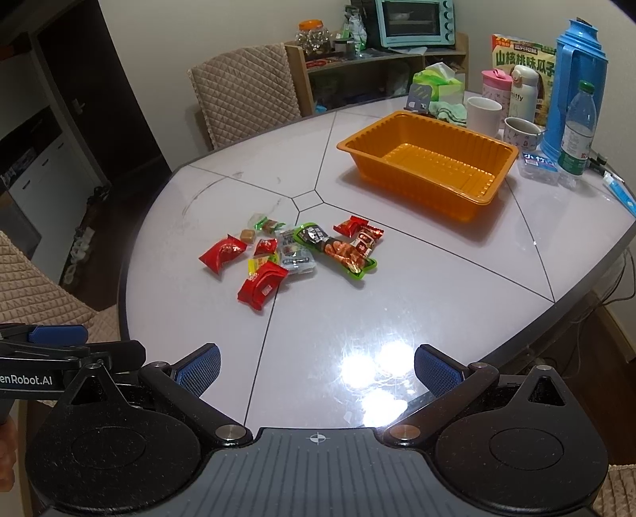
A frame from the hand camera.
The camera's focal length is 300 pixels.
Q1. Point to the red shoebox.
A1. I don't see any red shoebox in this image.

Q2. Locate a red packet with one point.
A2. (262, 284)

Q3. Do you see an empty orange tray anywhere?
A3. Yes

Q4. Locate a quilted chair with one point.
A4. (247, 99)

